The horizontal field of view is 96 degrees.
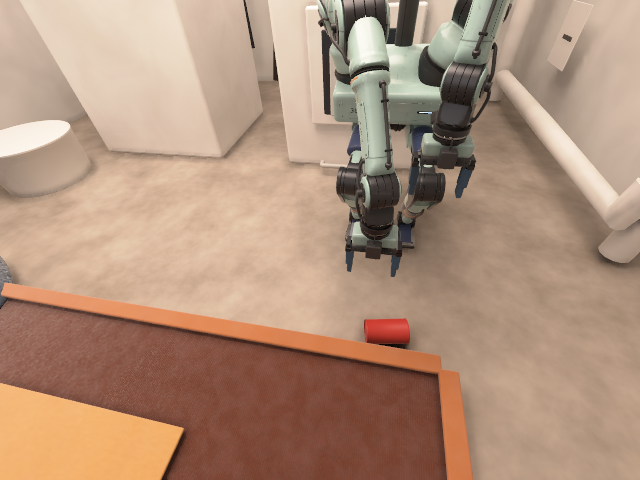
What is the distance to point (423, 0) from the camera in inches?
41.32

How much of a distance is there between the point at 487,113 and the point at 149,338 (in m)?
2.360

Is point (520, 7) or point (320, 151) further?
point (520, 7)

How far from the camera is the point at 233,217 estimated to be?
131.6 cm

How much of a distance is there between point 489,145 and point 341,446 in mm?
1742

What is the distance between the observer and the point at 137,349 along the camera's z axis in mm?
808

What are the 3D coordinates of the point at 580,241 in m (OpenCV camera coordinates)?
(1.005, 0.006, 1.110)

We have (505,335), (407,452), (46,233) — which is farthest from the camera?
(46,233)

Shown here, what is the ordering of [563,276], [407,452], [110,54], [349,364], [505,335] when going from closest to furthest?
[407,452], [349,364], [505,335], [563,276], [110,54]

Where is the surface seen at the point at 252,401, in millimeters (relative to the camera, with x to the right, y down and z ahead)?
(-164, 392, 698)

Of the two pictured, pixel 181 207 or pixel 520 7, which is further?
pixel 520 7

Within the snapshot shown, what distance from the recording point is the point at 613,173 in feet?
4.027

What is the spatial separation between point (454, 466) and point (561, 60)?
1.952 meters

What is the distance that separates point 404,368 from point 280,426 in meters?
0.327

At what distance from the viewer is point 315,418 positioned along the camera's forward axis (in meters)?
0.666

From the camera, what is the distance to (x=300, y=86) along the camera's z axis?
134.0 cm

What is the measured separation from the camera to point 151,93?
151.3cm

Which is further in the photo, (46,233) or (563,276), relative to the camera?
(46,233)

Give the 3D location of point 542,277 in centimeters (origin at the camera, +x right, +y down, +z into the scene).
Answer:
(77.2, 13.0, 99.8)

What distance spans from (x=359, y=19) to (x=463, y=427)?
2.704ft

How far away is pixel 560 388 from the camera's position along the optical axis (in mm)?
745

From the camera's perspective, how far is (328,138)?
149.0 cm

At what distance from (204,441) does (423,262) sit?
85.6 centimetres
